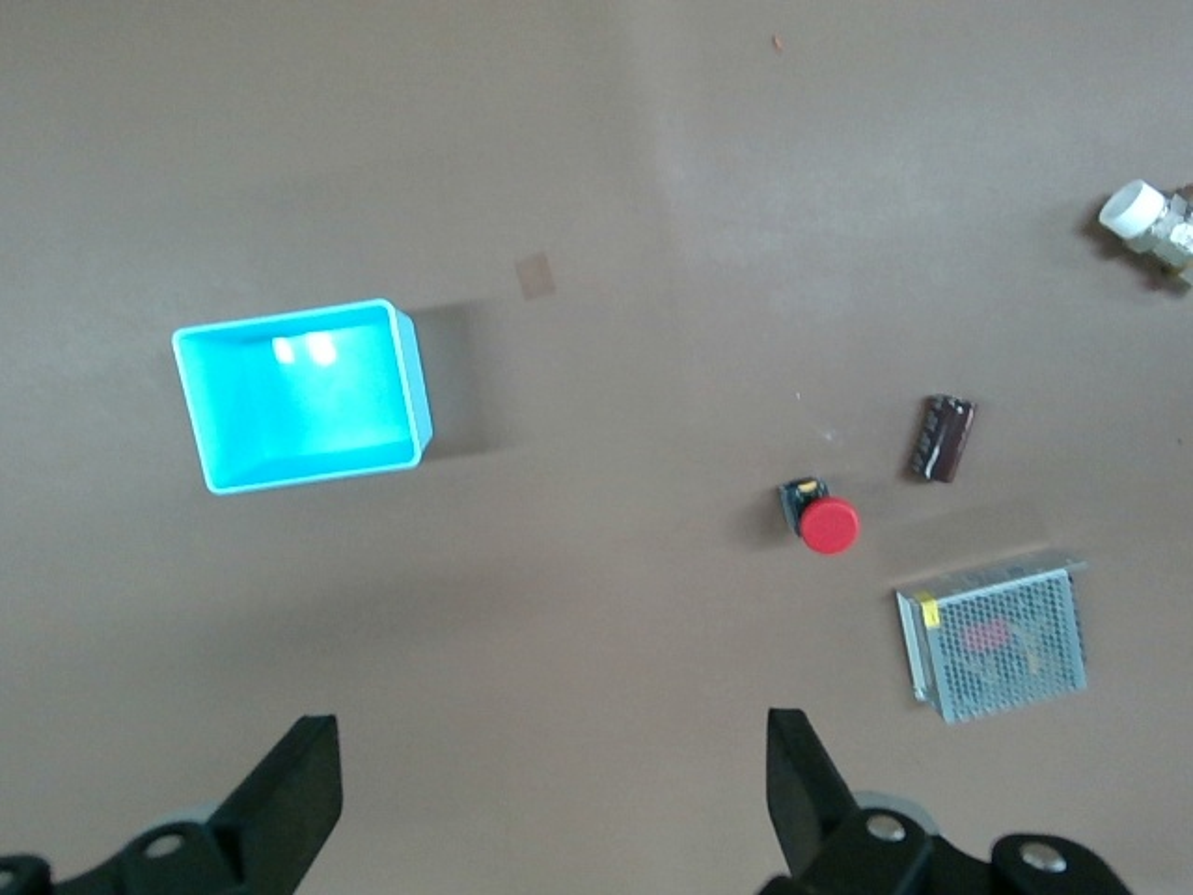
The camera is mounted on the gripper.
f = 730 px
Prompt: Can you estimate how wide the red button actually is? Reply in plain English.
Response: The span of the red button from edge to edge is 38 mm.

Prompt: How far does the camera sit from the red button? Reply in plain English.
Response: The depth of the red button is 475 mm.

